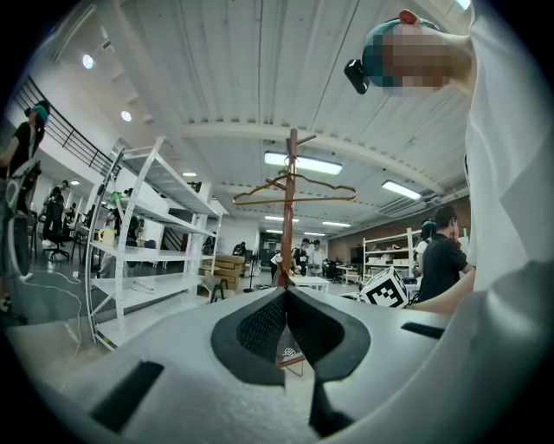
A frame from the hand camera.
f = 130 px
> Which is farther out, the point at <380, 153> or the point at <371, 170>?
The point at <371, 170>.
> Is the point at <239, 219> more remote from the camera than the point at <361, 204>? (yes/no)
Yes.
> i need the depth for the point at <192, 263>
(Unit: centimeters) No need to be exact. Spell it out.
Two hundred thirty-one centimetres.
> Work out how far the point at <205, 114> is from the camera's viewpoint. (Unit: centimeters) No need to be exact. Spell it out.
One hundred forty centimetres.
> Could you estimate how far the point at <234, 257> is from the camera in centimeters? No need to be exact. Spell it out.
Three hundred twenty-two centimetres.
